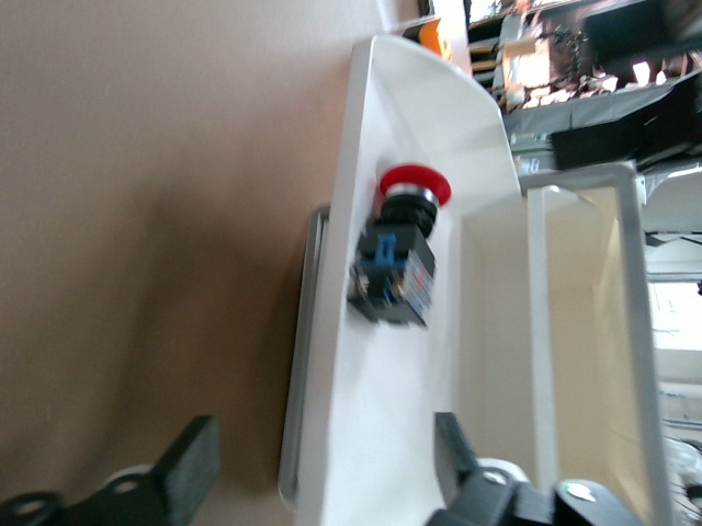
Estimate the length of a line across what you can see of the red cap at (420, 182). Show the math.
Real size ≈ 4.0 cm
Opposite edges: (382, 176), (450, 188)
Apparent size = √((450 - 382)² + (188 - 176)²) = 69 px
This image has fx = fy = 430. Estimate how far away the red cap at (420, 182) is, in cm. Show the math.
Depth = focal length · real size / apparent size = 430 · 4.0 / 69 = 24.9 cm
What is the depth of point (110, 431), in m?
0.24
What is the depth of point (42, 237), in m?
0.21
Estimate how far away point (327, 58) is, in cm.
48.7
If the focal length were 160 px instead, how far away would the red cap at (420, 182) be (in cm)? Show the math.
Depth = focal length · real size / apparent size = 160 · 4.0 / 69 = 9.3 cm
